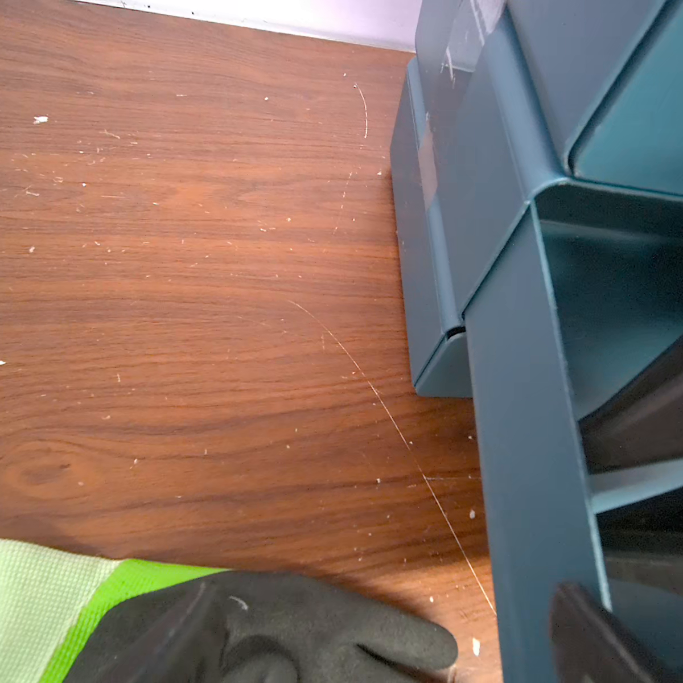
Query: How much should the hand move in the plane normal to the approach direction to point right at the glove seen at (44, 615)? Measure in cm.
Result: The gripper should go 14.0 cm to the left and 6.7 cm down.
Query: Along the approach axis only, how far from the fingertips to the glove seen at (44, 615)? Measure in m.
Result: 0.036 m more.
